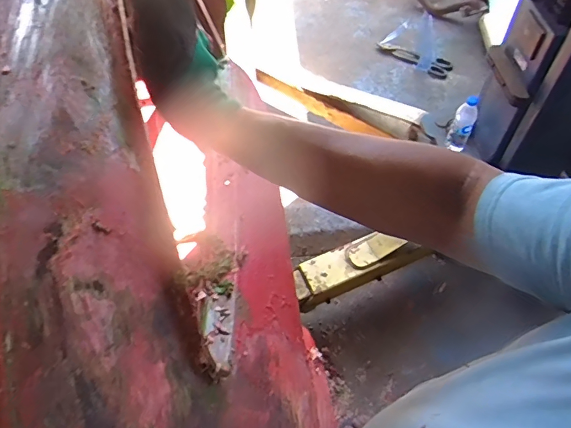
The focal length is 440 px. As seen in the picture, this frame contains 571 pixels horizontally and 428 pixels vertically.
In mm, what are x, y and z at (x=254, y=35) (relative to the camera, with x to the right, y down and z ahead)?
(-133, -764, 1897)

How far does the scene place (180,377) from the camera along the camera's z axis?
16.56 inches

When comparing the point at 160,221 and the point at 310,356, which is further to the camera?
the point at 310,356

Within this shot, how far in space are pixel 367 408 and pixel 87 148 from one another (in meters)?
1.220

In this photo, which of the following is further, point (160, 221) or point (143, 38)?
point (160, 221)

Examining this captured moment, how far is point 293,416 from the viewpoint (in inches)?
23.28

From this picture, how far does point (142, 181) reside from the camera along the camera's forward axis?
44.2 centimetres

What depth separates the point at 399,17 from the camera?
2.279m

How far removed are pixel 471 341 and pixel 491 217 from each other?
1235 mm

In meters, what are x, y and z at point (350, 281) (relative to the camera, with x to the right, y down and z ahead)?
(0.199, 0.206, 1.345)

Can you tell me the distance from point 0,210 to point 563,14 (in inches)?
47.71

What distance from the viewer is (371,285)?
155.3cm

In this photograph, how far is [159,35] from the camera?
354 millimetres

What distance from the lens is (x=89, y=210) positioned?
0.374m

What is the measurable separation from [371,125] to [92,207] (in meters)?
1.437

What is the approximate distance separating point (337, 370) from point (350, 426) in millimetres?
163

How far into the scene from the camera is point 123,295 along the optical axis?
38.1 cm

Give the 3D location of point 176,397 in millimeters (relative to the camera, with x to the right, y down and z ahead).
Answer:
(-99, 168, 409)

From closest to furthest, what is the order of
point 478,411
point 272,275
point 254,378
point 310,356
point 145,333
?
point 478,411 → point 145,333 → point 254,378 → point 272,275 → point 310,356

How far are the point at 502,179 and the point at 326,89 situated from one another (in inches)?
58.33

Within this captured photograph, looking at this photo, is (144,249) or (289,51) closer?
(144,249)

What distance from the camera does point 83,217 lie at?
1.207ft

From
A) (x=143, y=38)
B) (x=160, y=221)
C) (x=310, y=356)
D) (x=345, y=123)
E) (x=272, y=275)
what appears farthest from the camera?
(x=345, y=123)
